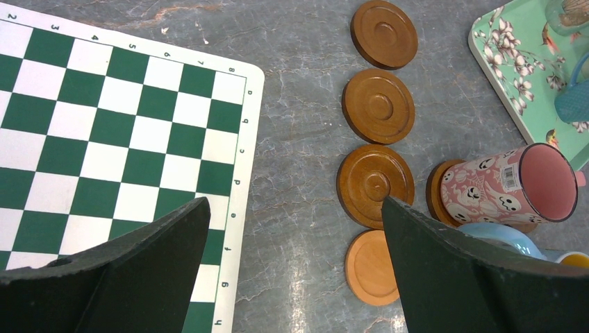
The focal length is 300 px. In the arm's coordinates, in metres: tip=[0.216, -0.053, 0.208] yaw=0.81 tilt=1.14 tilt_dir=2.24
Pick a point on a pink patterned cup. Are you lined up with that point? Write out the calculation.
Pink patterned cup: at (512, 187)
Going straight down, the gripper lands at: (244, 225)
Gap right in the image ≈ 0.262 m
Gap up in the image ≈ 0.034 m
Image right, in the arm's axes = (cos(yaw), sin(yaw)) = (cos(0.81), sin(0.81)) = (0.689, 0.724)
Image up, in the arm's axes = (-sin(yaw), cos(yaw)) = (-0.724, 0.689)
Move = gap right * image right + gap up * image up = 0.262 * (0.689, 0.724) + 0.034 * (-0.724, 0.689) = (0.156, 0.213) m
Target = tip + move = (0.216, -0.053) + (0.156, 0.213) = (0.372, 0.160) m
Distance to move = sqrt(0.156^2 + 0.213^2) = 0.264 m
Lined up (within 0.02 m)? 0.264 >= 0.02, so no
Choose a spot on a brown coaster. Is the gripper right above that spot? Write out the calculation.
Brown coaster: at (377, 100)
Going straight down, the gripper lands at: (244, 225)
Gap right in the image ≈ 0.176 m
Gap up in the image ≈ 0.172 m
Image right, in the arm's axes = (cos(yaw), sin(yaw)) = (cos(0.81), sin(0.81)) = (0.689, 0.724)
Image up, in the arm's axes = (-sin(yaw), cos(yaw)) = (-0.724, 0.689)
Move = gap right * image right + gap up * image up = 0.176 * (0.689, 0.724) + 0.172 * (-0.724, 0.689) = (-0.003, 0.246) m
Target = tip + move = (0.216, -0.053) + (-0.003, 0.246) = (0.213, 0.193) m
Distance to move = sqrt((-0.003)^2 + 0.246^2) = 0.246 m
Lined up (within 0.02 m)? 0.246 >= 0.02, so no
